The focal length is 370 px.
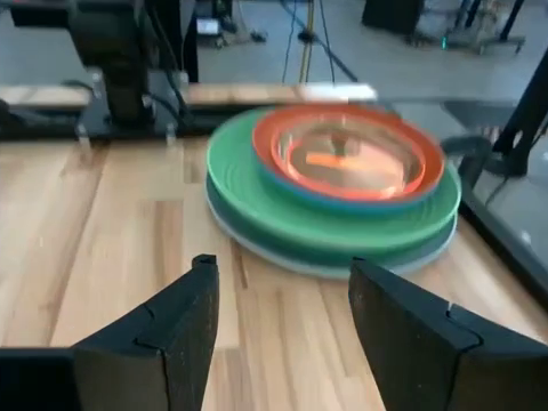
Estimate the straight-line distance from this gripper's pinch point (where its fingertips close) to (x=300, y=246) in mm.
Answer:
197

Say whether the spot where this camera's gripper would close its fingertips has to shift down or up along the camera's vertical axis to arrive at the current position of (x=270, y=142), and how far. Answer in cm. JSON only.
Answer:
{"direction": "up", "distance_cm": 8.4}

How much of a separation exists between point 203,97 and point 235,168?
263mm

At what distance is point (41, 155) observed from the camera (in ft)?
1.413

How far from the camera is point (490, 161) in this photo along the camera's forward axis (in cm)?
214.6

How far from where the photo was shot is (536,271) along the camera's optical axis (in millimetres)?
328

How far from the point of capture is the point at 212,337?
3.64 inches

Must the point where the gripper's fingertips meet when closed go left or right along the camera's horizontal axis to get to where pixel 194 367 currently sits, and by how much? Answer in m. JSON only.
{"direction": "left", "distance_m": 0.021}

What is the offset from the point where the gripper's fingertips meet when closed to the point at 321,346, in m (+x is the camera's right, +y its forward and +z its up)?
(0.030, 0.162, -0.084)

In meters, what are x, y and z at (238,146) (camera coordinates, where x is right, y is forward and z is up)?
(-0.038, 0.389, 0.061)

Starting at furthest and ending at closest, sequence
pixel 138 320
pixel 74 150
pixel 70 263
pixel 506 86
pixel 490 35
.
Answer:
pixel 490 35, pixel 506 86, pixel 74 150, pixel 70 263, pixel 138 320

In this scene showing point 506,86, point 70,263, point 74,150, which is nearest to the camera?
point 70,263

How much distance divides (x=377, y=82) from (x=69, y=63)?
250.0cm

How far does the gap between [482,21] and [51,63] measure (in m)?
4.451

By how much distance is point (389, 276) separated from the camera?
0.094m

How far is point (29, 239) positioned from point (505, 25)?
5004 millimetres

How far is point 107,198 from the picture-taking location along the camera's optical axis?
1.250 feet

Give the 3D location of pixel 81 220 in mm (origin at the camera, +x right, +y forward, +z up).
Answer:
(-187, 350, -15)

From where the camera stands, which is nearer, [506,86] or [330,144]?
[330,144]

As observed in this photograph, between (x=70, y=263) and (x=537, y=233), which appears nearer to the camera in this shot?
(x=70, y=263)

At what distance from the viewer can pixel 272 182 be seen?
0.341 meters

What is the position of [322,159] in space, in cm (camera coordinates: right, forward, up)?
(4.9, 38.2, 4.7)

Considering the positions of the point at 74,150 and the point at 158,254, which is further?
the point at 74,150

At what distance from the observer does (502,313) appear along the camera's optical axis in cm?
31.0

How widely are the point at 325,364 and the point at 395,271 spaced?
0.101 m

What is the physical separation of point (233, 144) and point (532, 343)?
13.70 inches

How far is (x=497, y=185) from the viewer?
2019 millimetres
